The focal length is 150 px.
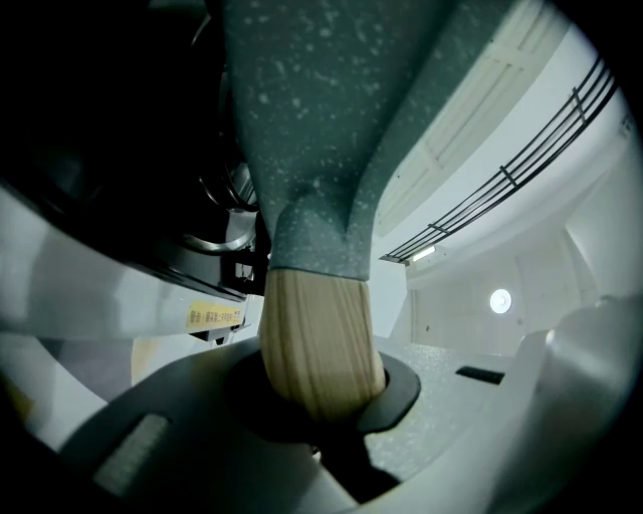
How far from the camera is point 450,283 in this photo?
3.19 meters

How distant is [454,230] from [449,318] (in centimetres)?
226.6

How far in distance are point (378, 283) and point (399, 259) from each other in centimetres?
102.3

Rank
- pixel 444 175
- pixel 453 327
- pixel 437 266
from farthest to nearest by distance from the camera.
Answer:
pixel 437 266, pixel 453 327, pixel 444 175

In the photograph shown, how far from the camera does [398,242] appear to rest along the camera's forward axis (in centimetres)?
271.4

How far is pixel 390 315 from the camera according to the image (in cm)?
302.5

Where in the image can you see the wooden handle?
(316, 347)

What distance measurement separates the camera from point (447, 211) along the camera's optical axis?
1781 millimetres

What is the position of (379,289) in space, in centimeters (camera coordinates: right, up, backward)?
(125.3, -75.3, -318.0)

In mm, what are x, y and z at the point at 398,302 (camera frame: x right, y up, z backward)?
(1749, -1088, -3196)

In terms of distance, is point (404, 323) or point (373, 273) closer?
point (373, 273)

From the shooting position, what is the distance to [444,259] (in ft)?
11.15

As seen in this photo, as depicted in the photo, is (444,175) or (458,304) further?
(458,304)

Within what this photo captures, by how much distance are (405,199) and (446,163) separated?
91.4 cm

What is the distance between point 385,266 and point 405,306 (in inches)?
76.00

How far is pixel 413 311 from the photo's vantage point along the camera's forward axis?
166.99 inches

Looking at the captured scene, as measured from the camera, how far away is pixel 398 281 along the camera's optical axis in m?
3.41

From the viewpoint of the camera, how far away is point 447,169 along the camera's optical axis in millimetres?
1347
